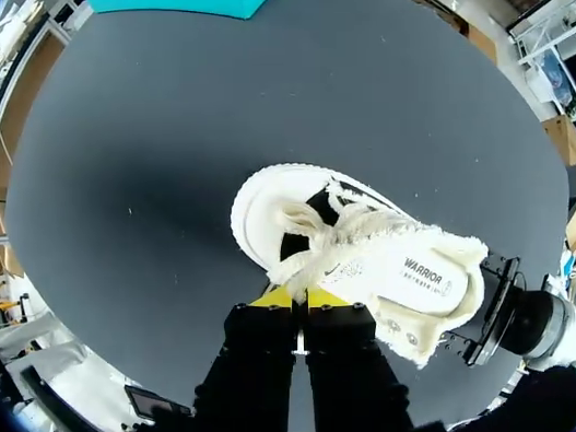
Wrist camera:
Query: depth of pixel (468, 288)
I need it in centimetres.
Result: Roughly 18.4 centimeters.
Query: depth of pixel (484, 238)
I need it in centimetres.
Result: Roughly 21.8 centimeters.
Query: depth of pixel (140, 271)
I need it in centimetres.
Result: Roughly 19.5 centimeters.
